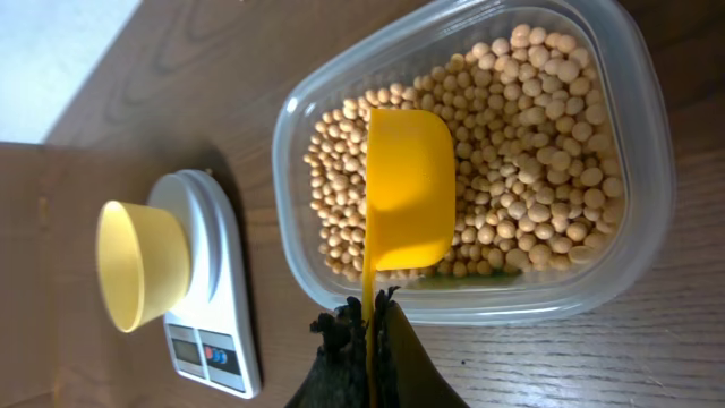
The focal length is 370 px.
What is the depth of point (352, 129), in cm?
19.1
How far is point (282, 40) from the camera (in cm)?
30.5
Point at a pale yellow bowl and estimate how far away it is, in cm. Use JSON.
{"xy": [142, 247], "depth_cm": 29.9}
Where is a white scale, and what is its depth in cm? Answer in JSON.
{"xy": [207, 329], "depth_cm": 35.8}
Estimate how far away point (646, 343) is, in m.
0.157
